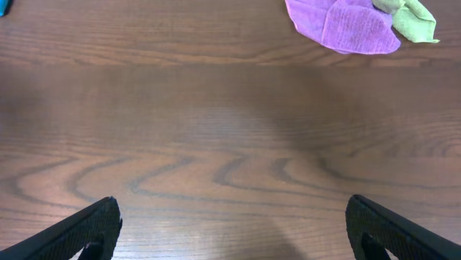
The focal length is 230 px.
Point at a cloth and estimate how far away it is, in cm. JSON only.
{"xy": [343, 24], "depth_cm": 43.0}
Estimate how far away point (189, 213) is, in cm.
35.9
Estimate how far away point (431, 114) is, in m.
0.421
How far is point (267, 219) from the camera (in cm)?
35.8
